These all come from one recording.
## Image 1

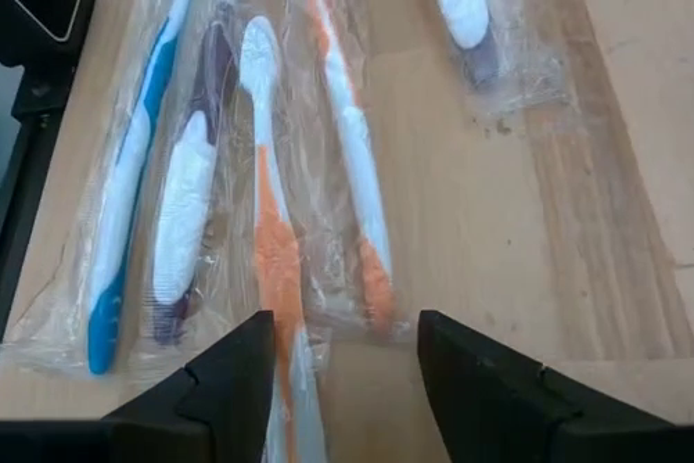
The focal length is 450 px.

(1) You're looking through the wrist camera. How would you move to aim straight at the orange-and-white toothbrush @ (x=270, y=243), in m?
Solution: The planar move that aligns the end effector with the orange-and-white toothbrush @ (x=270, y=243) is 0.019 metres to the left and 0.013 metres up.
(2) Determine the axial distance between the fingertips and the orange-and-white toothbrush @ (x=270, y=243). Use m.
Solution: The forward distance from the fingertips along the gripper's pointing direction to the orange-and-white toothbrush @ (x=270, y=243) is 0.023 metres.
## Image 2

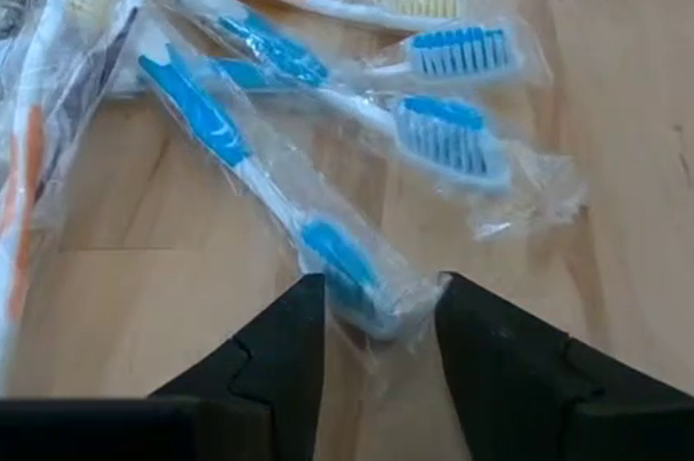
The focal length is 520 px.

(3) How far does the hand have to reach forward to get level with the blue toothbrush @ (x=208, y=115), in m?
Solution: Depth-wise, along the approach, the blue toothbrush @ (x=208, y=115) lies in front of the fingers by 0.050 metres.
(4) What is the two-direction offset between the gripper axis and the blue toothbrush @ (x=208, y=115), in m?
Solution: The planar move that aligns the end effector with the blue toothbrush @ (x=208, y=115) is 0.045 metres to the left and 0.028 metres up.
